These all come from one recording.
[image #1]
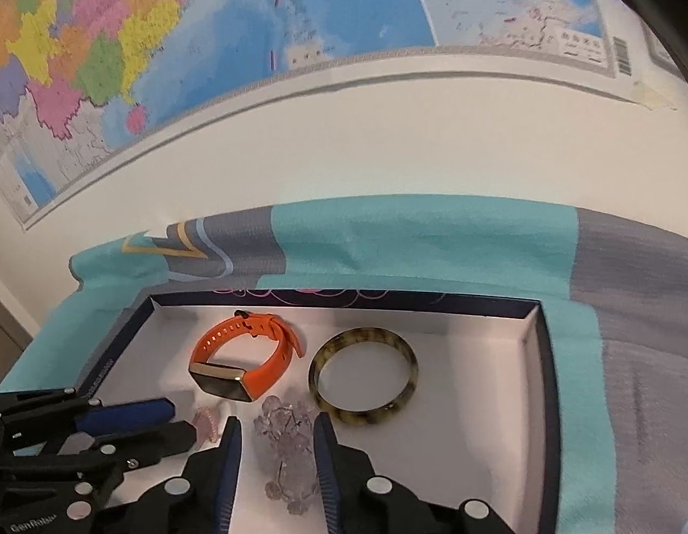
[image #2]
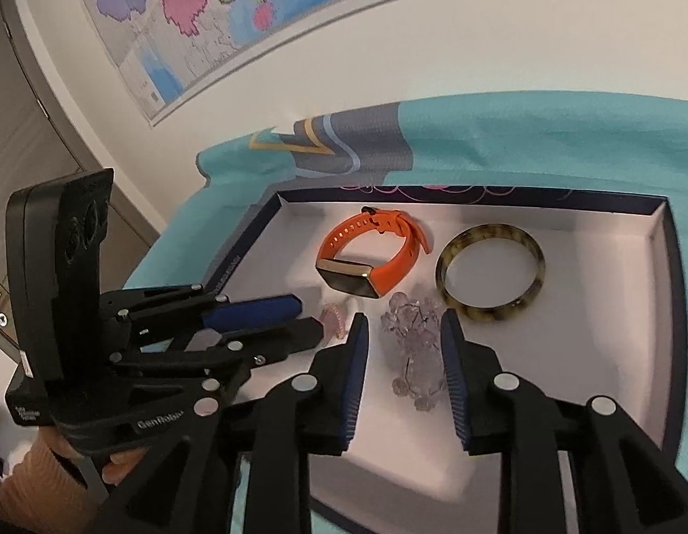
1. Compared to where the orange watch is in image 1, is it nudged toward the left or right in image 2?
right
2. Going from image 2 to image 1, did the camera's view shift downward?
no
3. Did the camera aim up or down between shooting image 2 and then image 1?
up
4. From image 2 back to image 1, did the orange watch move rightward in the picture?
no
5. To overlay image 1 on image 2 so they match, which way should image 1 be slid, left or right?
right
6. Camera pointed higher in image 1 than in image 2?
yes
